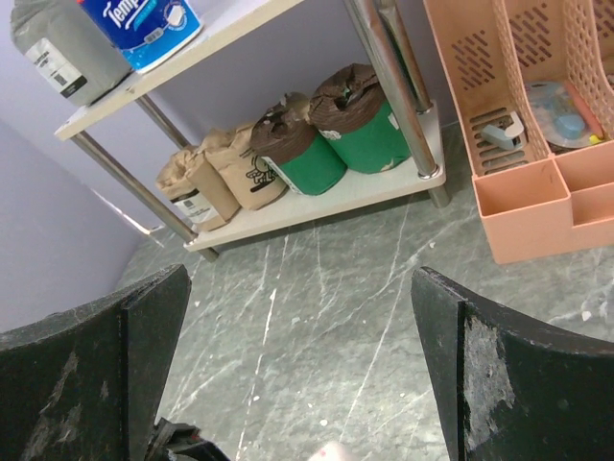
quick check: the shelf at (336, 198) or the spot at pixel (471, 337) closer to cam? It's the spot at pixel (471, 337).
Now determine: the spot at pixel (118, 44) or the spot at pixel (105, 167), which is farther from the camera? The spot at pixel (105, 167) is further.
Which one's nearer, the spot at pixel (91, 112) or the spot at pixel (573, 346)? The spot at pixel (573, 346) sits closer.
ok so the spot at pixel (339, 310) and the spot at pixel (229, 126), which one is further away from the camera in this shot The spot at pixel (229, 126), by depth.
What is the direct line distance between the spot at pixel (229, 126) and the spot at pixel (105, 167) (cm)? About 25.3 cm, straight-line.
